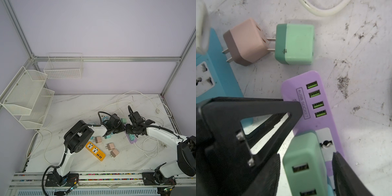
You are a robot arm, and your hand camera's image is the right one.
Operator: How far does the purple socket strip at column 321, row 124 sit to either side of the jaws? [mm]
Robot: 19 millimeters to the right
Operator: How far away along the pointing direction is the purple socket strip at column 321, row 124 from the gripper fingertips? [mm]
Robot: 34 millimeters
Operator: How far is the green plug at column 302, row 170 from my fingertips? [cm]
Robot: 1.4 centimeters
